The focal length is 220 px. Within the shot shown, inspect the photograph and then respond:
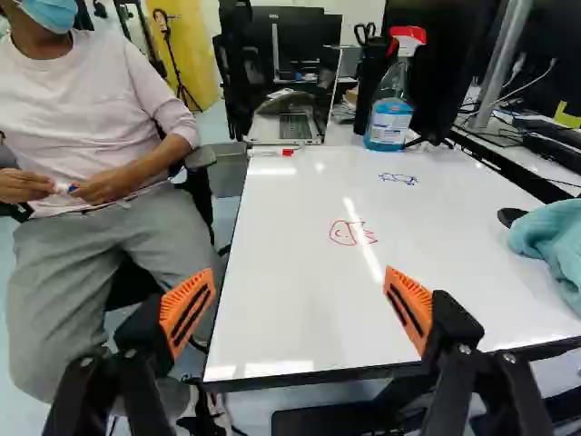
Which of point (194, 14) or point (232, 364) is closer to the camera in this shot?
point (232, 364)

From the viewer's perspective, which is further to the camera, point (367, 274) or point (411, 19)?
point (411, 19)

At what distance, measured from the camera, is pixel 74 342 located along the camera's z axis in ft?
1.396

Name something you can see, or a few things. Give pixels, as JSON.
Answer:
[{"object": "towel", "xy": [554, 243]}]

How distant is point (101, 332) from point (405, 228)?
0.681 m

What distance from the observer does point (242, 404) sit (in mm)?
750

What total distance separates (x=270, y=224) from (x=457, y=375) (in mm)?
292

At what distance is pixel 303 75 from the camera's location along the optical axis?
1899 millimetres

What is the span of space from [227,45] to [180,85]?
2817 millimetres

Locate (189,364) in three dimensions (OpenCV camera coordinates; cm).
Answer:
(-41.7, 52.5, 82.1)

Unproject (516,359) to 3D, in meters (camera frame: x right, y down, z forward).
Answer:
(0.101, 0.062, 0.098)

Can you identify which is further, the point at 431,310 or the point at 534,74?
the point at 534,74

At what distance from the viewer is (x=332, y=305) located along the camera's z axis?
24.1 cm

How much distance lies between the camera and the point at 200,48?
345.3cm

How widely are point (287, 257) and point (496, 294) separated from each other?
0.259 m

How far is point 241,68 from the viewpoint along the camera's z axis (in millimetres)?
1248

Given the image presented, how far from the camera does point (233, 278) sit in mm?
271

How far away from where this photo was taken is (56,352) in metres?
0.401
